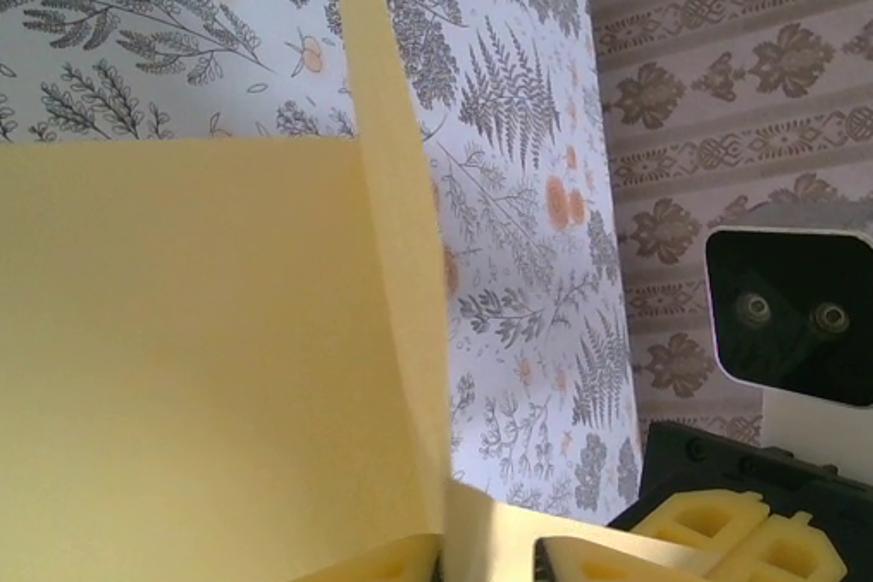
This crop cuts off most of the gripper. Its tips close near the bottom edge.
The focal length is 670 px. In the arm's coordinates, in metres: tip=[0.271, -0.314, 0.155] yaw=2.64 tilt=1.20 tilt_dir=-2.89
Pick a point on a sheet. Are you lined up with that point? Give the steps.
Sheet: pixel (154, 390)
Where the gripper would land if lowered straight down: (3, 537)
Gap right in the image ≈ 0.023 m
Gap up in the image ≈ 0.037 m
Image right, in the arm's axes = (cos(yaw), sin(yaw)) = (cos(2.64), sin(2.64)) = (-0.877, 0.481)
Image up, in the arm's axes = (-sin(yaw), cos(yaw)) = (-0.481, -0.877)
Move = gap right × image right + gap up × image up = 0.023 × (-0.877, 0.481) + 0.037 × (-0.481, -0.877) = (-0.038, -0.021) m
Goal = tip + move = (0.271, -0.314) + (-0.038, -0.021) = (0.233, -0.335) m
Distance to move = √((-0.038)² + (-0.021)²) = 0.043 m
Lined up (within 0.02 m)? 0.043 ≥ 0.02, so no
